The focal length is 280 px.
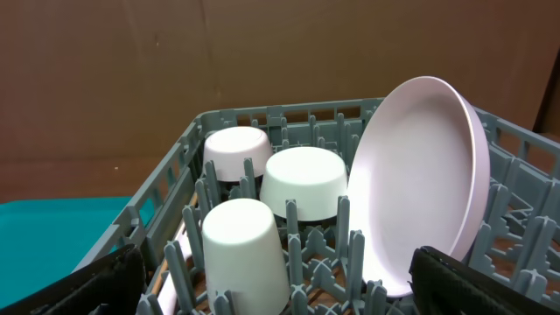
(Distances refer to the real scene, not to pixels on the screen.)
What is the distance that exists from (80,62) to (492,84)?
0.842 metres

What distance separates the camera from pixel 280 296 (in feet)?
0.756

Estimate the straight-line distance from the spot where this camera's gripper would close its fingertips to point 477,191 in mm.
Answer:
137

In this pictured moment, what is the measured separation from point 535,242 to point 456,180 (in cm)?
14.3

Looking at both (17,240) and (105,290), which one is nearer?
(105,290)

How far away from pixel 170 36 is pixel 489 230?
1.897ft

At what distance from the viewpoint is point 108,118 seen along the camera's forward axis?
627 mm

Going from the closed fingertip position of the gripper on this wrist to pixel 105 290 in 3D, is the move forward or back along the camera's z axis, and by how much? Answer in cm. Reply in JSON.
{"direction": "back", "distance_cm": 2.1}

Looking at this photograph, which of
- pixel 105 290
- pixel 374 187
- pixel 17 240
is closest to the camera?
pixel 105 290

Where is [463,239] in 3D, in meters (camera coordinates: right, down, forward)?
(0.111, 0.050, 0.167)

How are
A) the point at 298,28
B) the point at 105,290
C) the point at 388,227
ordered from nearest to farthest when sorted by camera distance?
1. the point at 105,290
2. the point at 388,227
3. the point at 298,28

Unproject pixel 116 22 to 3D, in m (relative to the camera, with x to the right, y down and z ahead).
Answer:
(-0.308, -0.257, 0.540)

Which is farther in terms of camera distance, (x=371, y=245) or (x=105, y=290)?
(x=371, y=245)

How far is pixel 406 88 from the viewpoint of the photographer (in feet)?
0.849

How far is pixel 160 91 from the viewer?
596 mm

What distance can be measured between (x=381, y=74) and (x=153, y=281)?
0.526 m

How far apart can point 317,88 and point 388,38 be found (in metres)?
0.164

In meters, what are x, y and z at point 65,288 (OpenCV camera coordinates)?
(-0.048, 0.030, 0.063)

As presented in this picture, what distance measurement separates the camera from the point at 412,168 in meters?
0.269

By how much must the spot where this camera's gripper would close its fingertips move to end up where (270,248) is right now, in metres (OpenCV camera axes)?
(-0.005, 0.035, 0.121)

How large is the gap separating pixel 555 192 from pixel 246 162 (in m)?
0.356

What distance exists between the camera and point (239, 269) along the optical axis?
0.206 m

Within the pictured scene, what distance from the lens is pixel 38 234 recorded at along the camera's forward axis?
0.416 meters

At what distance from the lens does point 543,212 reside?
31.7 cm

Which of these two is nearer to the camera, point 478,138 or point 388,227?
point 478,138

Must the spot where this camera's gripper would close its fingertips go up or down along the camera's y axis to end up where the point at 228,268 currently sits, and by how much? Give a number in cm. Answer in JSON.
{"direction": "down", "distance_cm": 4.7}

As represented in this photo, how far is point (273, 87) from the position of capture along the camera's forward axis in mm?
585
